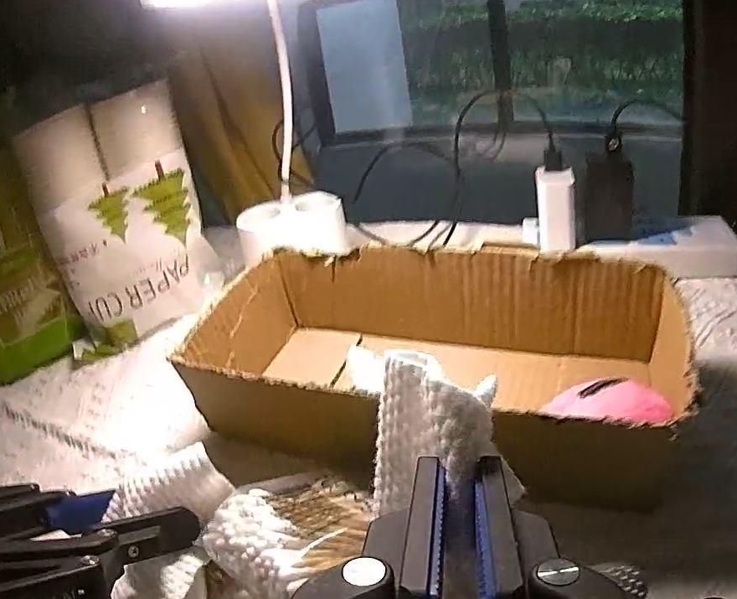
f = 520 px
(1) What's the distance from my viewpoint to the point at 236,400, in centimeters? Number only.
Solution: 26.2
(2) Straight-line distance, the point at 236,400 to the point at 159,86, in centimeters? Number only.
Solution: 27.2
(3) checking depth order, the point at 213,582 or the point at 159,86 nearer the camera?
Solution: point at 213,582
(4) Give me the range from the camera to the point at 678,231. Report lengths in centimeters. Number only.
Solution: 37.4
